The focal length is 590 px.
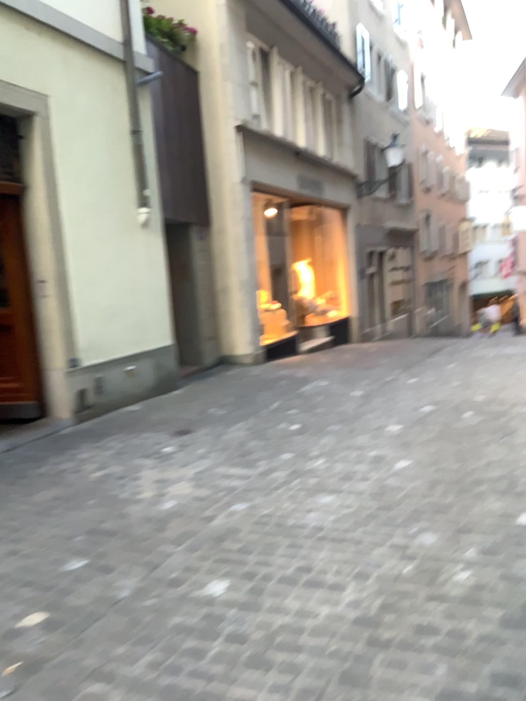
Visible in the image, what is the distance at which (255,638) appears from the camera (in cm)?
216

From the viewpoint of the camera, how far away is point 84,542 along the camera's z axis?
304 centimetres

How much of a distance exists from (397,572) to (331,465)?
1.57 metres

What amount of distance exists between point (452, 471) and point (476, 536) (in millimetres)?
987

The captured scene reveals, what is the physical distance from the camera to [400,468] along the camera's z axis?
391 cm

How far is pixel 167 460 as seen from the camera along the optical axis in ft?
14.4

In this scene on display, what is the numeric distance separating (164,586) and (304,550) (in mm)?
677

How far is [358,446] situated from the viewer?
452 cm

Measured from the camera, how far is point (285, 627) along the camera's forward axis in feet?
7.23

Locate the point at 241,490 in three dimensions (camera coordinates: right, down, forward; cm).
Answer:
(-13, 93, 370)

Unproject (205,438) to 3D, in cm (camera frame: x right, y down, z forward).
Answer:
(-48, 81, 496)

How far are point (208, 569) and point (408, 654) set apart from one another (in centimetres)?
103

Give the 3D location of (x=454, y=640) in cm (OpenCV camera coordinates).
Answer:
(67, 104, 205)

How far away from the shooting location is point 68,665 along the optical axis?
6.89 ft

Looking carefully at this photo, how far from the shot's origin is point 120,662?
2.09 m

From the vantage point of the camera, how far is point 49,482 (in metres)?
3.94
